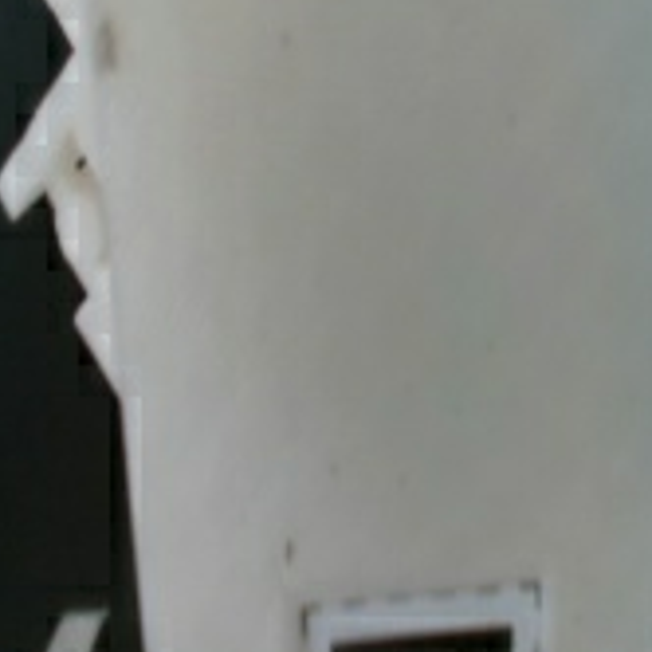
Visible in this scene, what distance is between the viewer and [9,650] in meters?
0.277

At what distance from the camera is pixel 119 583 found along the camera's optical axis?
26.8cm

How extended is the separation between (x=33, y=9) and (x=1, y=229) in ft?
0.159

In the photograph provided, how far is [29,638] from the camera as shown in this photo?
0.902 ft

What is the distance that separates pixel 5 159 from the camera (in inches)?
9.19

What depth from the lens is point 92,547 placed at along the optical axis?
0.265 m

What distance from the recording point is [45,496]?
10.28 inches

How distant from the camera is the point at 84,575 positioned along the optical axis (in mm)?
268

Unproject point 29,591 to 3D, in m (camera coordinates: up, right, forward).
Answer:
(-0.063, -0.124, 0.270)

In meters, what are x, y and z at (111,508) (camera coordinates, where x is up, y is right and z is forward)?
(-0.042, -0.087, 0.261)

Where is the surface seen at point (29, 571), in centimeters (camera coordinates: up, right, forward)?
(-5.8, -12.3, 26.8)

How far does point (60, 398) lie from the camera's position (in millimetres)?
252

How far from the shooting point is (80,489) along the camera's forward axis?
260mm

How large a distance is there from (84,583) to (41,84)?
116 mm
